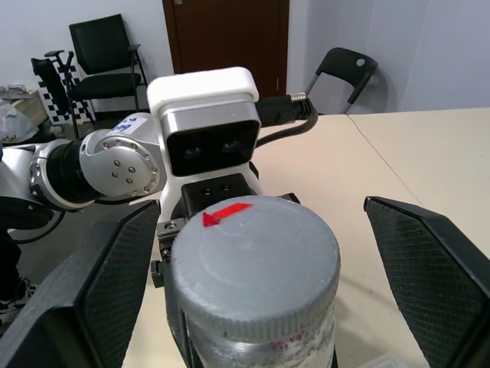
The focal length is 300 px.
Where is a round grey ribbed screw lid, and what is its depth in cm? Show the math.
Location: (256, 275)
Endpoints: (172, 269), (338, 269)
Apparent size = 338 - 172 = 166 px
Real size ~ 4.2 cm
Depth = focal length * real size / apparent size = 300 * 4.2 / 166 = 7.6 cm
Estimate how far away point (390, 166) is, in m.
0.482
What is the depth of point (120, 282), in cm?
6.9
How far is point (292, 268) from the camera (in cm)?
7.2
